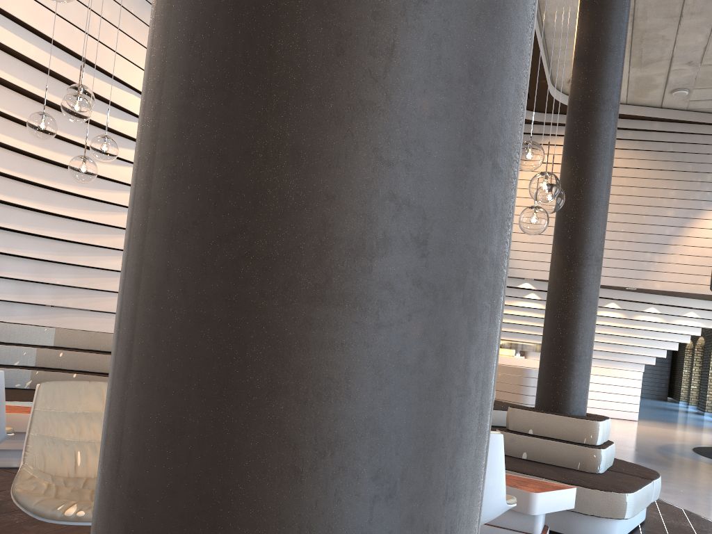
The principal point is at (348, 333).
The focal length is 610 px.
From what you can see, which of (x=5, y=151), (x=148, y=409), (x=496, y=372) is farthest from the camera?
(x=5, y=151)

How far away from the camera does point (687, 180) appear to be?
11.9m

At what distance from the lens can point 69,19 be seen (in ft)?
14.0

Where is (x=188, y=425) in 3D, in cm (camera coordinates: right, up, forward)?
(-12, -7, 45)

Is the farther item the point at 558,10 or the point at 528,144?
the point at 558,10

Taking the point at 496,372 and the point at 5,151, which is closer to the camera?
the point at 496,372

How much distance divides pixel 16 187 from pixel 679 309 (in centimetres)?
1259

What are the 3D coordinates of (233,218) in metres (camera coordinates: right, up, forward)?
(-0.09, 0.08, 0.45)

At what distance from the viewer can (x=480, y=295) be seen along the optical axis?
1.67 feet

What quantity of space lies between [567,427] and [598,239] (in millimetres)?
1407

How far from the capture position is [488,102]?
0.50m

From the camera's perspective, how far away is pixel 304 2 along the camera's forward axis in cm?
45

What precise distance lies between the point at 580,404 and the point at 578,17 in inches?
116

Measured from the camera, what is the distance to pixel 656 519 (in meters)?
4.59

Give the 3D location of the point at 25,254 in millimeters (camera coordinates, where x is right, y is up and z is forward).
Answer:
(-2538, 616, 4810)

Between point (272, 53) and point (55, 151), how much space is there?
482 cm

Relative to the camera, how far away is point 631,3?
8.50m

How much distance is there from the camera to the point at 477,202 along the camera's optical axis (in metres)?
0.49

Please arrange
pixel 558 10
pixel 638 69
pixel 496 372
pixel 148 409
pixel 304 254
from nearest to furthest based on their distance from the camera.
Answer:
pixel 304 254 < pixel 148 409 < pixel 496 372 < pixel 558 10 < pixel 638 69

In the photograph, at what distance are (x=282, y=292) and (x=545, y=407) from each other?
445 centimetres

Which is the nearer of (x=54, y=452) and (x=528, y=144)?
(x=54, y=452)

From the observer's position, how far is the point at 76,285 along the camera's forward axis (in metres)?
5.12

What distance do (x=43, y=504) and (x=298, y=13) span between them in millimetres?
2162
